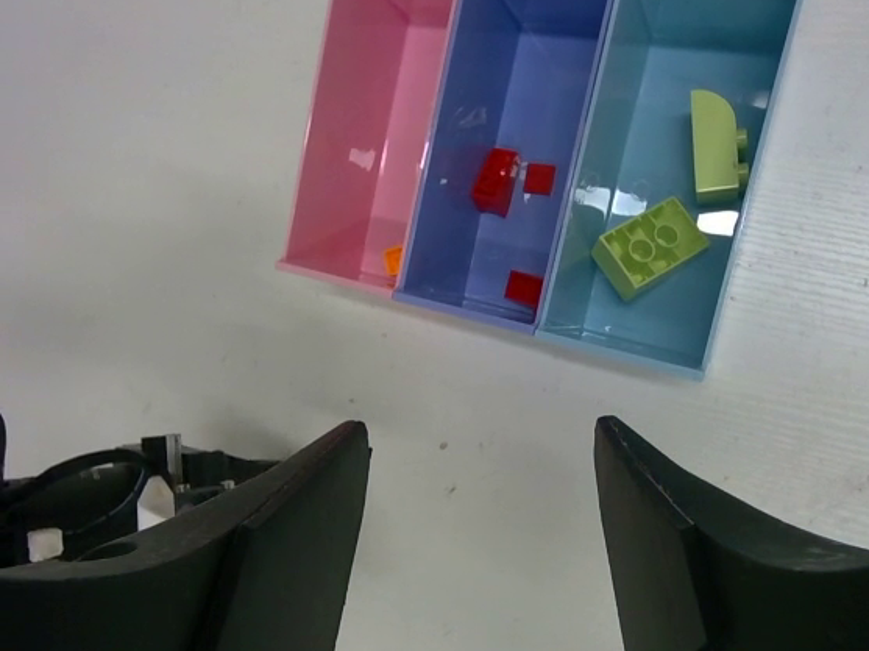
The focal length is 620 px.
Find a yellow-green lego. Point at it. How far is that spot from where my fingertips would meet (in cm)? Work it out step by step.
Where the fingertips would meet: pixel (480, 432), depth: about 14.9 cm
Yellow-green lego: pixel (643, 250), depth: about 30.9 cm
Ahead = object depth - fingertip depth = 30.9 - 14.9 = 16.0 cm
Right of the fingertips: about 7.6 cm
Down from the fingertips: about -7.0 cm
Distance = sqrt(ahead^2 + right^2 + down^2) = sqrt(16.0^2 + 7.6^2 + (-7.0)^2) = 19.0 cm
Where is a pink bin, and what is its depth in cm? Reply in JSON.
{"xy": [390, 19], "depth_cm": 35.4}
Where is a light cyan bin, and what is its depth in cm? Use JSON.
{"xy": [688, 32], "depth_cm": 30.4}
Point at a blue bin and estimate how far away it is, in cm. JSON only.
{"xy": [528, 32], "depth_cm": 34.3}
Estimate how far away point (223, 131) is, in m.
0.430
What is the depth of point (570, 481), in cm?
34.7
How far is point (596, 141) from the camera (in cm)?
28.0
